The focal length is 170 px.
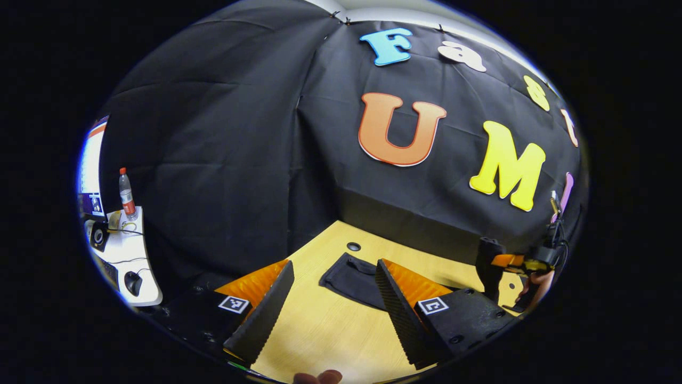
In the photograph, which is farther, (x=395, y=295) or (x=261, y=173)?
(x=261, y=173)

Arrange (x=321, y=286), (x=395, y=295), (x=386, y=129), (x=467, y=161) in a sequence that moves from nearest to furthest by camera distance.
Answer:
(x=395, y=295) < (x=321, y=286) < (x=467, y=161) < (x=386, y=129)

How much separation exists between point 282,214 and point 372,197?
43.3 centimetres

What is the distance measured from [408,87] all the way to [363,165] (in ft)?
1.385

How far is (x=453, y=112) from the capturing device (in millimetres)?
455

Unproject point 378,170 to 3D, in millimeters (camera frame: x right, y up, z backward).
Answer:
(145, 104, -618)

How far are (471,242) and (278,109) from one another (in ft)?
3.288

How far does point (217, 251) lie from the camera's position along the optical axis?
24.34 inches

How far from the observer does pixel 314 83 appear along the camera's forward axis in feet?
1.976

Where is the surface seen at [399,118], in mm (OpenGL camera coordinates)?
(227, 329, -556)

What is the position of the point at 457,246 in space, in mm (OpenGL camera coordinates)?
(477, -238, -541)

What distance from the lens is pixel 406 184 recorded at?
583 millimetres

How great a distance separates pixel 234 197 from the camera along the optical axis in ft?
1.980

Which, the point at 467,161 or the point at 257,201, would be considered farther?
the point at 257,201

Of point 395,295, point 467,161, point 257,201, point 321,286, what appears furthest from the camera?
point 257,201

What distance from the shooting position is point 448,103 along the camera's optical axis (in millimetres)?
456

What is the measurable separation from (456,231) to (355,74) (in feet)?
2.793

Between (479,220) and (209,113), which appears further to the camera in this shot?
(479,220)

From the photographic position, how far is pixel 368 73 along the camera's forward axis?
1.848 feet

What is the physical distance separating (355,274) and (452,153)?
1.821 feet

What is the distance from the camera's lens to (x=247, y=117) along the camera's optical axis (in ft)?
1.694

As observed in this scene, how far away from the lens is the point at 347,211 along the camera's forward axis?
2.412 feet

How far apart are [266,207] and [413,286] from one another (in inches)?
28.91
